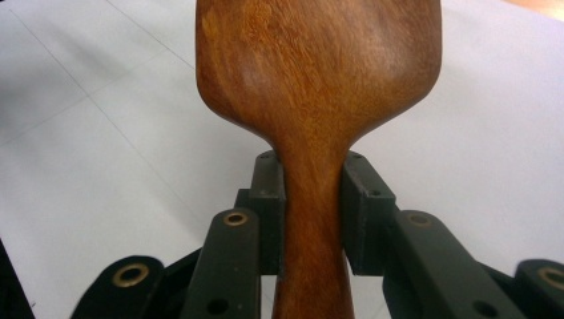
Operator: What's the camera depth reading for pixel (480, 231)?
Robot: About 19.0 cm.
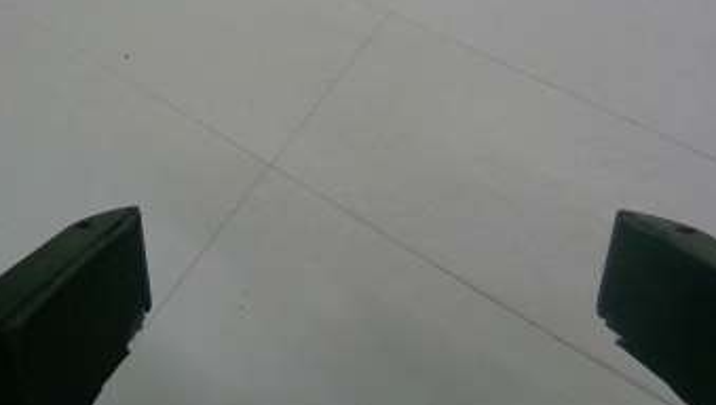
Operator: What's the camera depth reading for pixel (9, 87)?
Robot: About 19.8 cm.
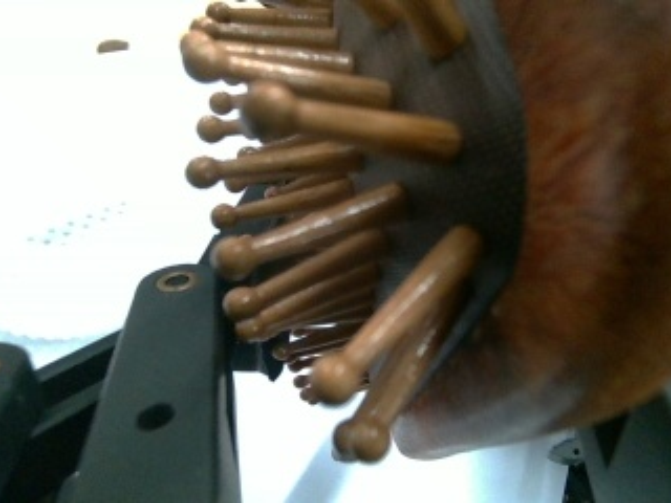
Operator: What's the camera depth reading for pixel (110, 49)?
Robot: About 39.6 cm.
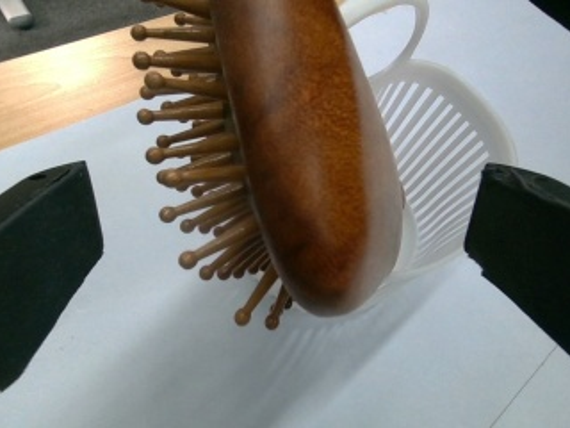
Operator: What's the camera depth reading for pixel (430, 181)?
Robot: About 24.4 cm.
